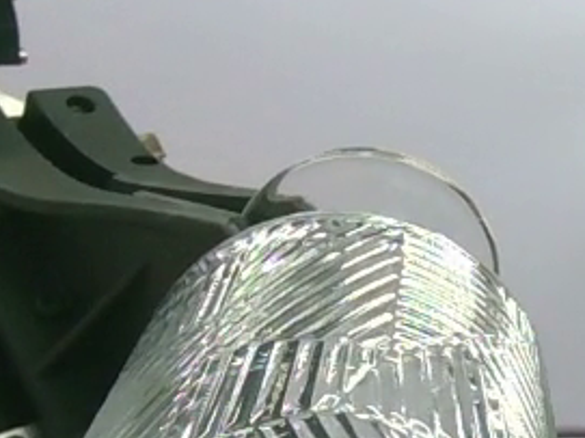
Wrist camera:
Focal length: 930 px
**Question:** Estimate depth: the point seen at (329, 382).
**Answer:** 10.4 cm.

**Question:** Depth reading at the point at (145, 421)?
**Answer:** 11.0 cm.

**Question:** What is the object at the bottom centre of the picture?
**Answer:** A clear, ridged glass-like object

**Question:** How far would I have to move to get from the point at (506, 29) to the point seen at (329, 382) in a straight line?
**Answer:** 77.5 cm.

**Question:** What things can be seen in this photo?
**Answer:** A clear patterned glass-like object with a thin curved rim behind it, a dark gripper part on the left, and a plain grey background.

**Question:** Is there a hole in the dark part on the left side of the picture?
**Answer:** Yes, near its top

